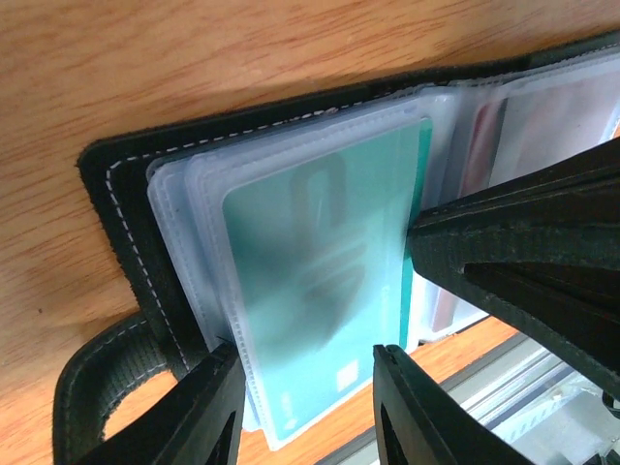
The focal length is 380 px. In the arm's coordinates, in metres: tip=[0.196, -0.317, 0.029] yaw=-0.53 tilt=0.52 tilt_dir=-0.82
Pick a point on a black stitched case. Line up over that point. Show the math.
Black stitched case: pixel (112, 165)
Spot straight below the gripper: (300, 349)
Error right in the picture ≈ -0.030 m
Error up in the picture ≈ 0.054 m
Picture right, in the arm's axes = (cos(yaw), sin(yaw)) = (cos(-0.53), sin(-0.53)) = (0.863, -0.506)
Picture up, in the arm's axes = (-sin(yaw), cos(yaw)) = (0.506, 0.863)
Move = error right · picture right + error up · picture up = -0.030 · (0.863, -0.506) + 0.054 · (0.506, 0.863) = (0.001, 0.062) m
Goal = tip + move = (0.196, -0.317) + (0.001, 0.062) = (0.197, -0.255) m
Length of the move = √(0.001² + 0.062²) = 0.062 m
Lined up already (within 0.02 m)? 0.062 ≥ 0.02, so no
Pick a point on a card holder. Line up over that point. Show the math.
Card holder: pixel (170, 188)
Spot straight below the gripper: (300, 349)
Error right in the picture ≈ -0.022 m
Error up in the picture ≈ 0.050 m
Picture right, in the arm's axes = (cos(yaw), sin(yaw)) = (cos(-0.53), sin(-0.53)) = (0.863, -0.506)
Picture up, in the arm's axes = (-sin(yaw), cos(yaw)) = (0.506, 0.863)
Move = error right · picture right + error up · picture up = -0.022 · (0.863, -0.506) + 0.050 · (0.506, 0.863) = (0.006, 0.054) m
Goal = tip + move = (0.196, -0.317) + (0.006, 0.054) = (0.202, -0.263) m
Length of the move = √(0.006² + 0.054²) = 0.054 m
Lined up already (within 0.02 m)? 0.054 ≥ 0.02, so no
